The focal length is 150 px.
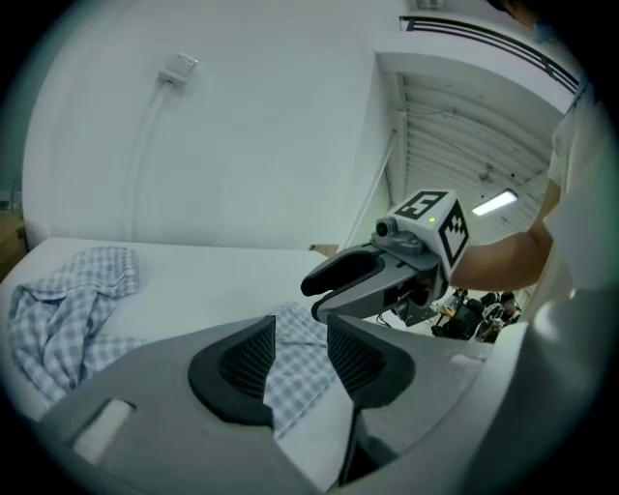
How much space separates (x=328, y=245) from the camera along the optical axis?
4.602 ft

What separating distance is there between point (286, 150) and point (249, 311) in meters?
0.64

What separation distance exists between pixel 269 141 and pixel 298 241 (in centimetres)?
61.9

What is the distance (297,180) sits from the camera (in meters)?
0.72

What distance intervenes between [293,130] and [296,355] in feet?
2.56

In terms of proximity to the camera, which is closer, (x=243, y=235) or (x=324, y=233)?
(x=243, y=235)

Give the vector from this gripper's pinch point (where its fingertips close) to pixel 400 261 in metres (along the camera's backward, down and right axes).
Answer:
(-0.020, -0.038, 0.084)

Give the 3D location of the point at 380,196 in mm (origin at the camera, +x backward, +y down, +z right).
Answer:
(-2918, -1082, 1592)

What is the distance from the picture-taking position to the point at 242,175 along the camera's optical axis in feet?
1.61

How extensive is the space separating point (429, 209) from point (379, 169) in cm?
195.7

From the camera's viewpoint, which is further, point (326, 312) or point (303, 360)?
point (303, 360)

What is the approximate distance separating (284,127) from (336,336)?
714 millimetres

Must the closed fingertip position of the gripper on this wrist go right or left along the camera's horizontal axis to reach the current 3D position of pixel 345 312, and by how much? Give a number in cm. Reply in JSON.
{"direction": "right", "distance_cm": 2.5}

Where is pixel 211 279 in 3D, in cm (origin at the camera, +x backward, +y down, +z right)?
(-31.0, 8.2, -23.2)

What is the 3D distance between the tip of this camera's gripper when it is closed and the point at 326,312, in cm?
1.4

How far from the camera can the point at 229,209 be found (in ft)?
1.69

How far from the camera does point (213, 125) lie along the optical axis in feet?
1.08

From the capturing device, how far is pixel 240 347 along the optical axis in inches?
2.21

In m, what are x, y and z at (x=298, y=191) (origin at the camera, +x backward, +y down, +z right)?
(-0.766, -0.295, -0.052)

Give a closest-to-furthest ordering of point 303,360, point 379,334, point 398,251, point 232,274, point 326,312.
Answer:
point 379,334 < point 326,312 < point 398,251 < point 303,360 < point 232,274

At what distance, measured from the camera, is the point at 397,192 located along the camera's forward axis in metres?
3.49

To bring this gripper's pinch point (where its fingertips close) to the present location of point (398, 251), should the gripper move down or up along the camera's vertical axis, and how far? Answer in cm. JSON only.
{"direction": "up", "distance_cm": 4.7}

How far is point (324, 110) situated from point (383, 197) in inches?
122.10

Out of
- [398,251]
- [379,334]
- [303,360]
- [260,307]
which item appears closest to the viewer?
[379,334]

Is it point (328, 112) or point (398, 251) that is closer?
point (398, 251)

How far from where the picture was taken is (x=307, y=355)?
22.2 centimetres

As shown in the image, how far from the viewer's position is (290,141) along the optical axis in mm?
571
